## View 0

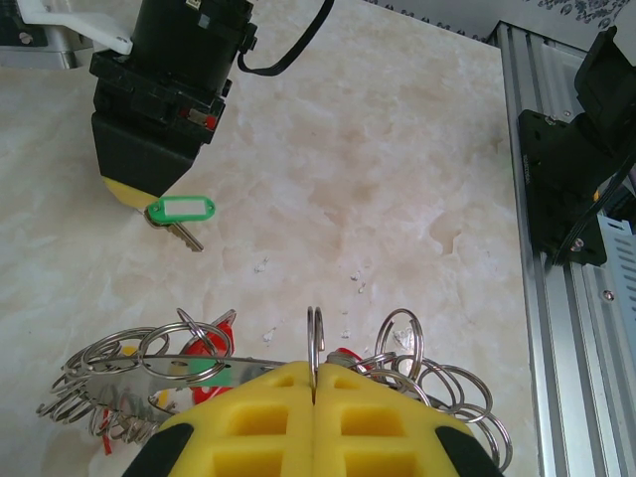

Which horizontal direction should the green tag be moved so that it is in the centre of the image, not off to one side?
right
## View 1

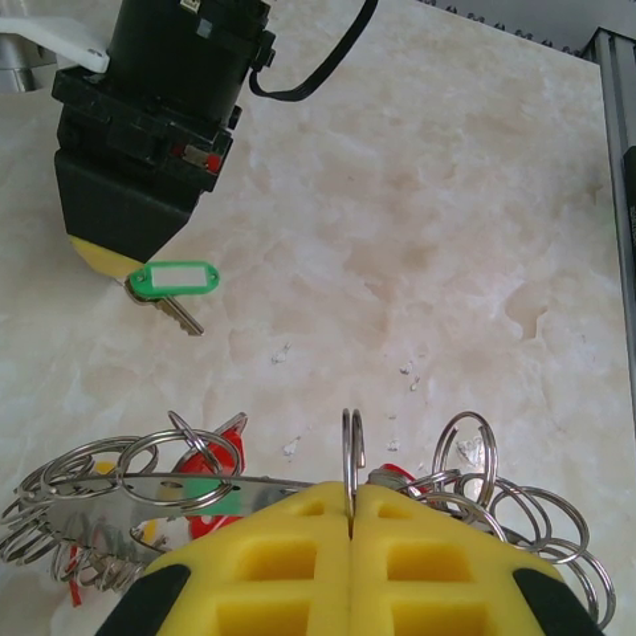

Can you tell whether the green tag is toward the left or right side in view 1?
left
